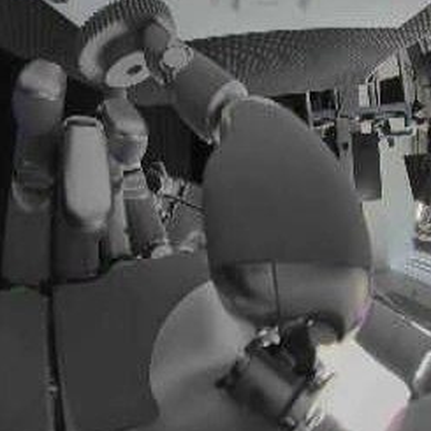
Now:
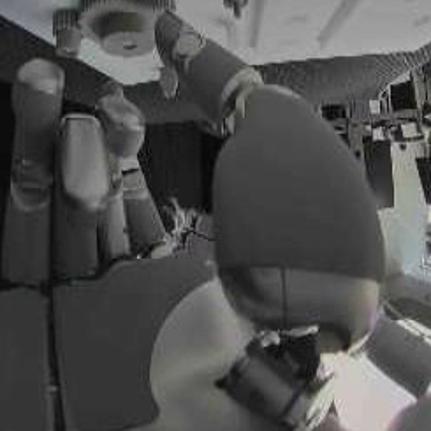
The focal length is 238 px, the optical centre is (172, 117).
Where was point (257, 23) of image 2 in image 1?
out of view
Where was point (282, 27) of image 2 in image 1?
out of view
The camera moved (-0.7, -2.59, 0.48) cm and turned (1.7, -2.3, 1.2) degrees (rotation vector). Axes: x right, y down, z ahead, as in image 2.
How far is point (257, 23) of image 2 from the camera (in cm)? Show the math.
Match in image 1: out of view, so can't triangulate
Depth by eye: about 16.3 cm
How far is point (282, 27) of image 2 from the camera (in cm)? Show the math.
Match in image 1: out of view, so can't triangulate
Depth by eye: about 16.5 cm
